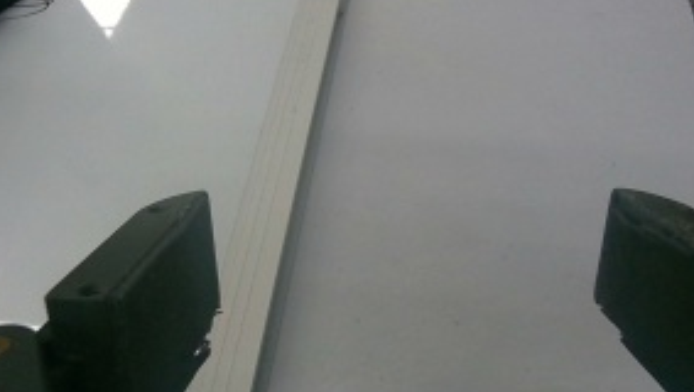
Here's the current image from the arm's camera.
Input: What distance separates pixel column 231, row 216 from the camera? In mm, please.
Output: 177 mm
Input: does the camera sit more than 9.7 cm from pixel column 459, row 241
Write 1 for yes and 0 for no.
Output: 1
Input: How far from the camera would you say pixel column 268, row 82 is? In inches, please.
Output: 8 in
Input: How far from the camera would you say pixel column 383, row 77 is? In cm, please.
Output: 21 cm
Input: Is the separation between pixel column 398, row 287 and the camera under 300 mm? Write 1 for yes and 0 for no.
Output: 1
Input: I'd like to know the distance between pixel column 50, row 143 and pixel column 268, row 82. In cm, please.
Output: 8 cm
